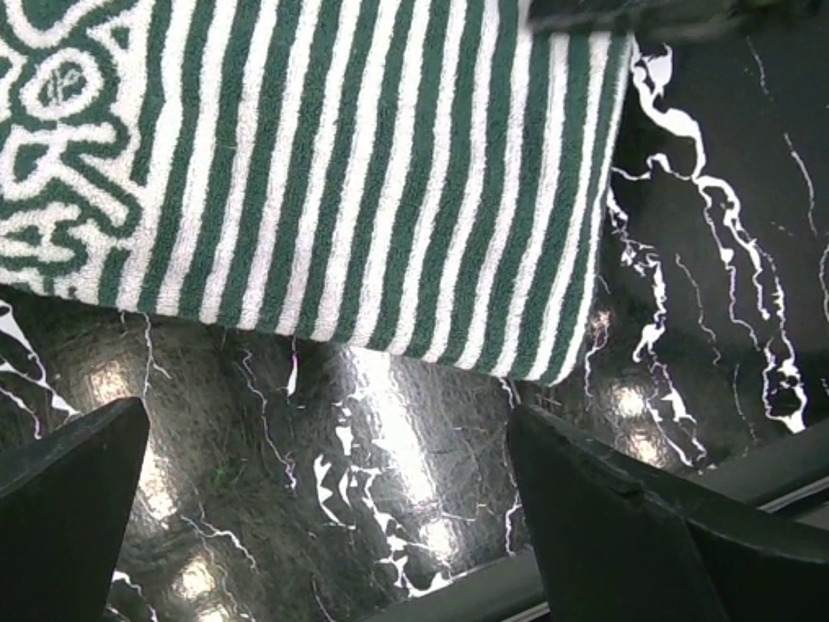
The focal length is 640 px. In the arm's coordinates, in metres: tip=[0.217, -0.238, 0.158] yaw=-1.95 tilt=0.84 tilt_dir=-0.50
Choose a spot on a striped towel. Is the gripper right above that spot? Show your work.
Striped towel: at (317, 141)
Where the gripper would land: (287, 372)
Offset right in the picture: about 0.010 m
Offset up in the picture: about 0.100 m
Picture right, in the arm's axes = (cos(yaw), sin(yaw)) = (cos(-1.95), sin(-1.95)) = (-0.370, -0.929)
Picture up, in the arm's axes = (-sin(yaw), cos(yaw)) = (0.929, -0.370)
Move = offset right * picture right + offset up * picture up = 0.010 * (-0.370, -0.929) + 0.100 * (0.929, -0.370) = (0.089, -0.046) m
New position = tip + move = (0.217, -0.238) + (0.089, -0.046) = (0.306, -0.284) m
Length of the move = sqrt(0.089^2 + (-0.046)^2) = 0.100 m
Lined up (within 0.02 m)? 0.100 >= 0.02, so no
